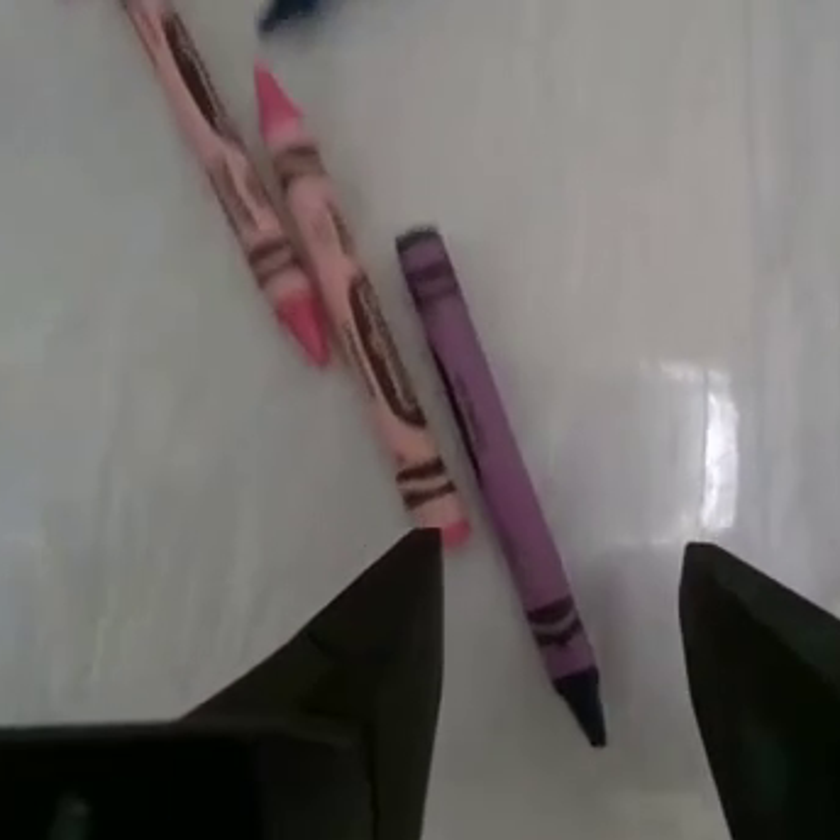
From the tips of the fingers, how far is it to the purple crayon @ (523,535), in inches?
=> Approximately 0.7 inches
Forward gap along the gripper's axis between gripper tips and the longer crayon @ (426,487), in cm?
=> Approximately 2.1 centimetres
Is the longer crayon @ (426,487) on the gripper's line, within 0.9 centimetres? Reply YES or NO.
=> NO
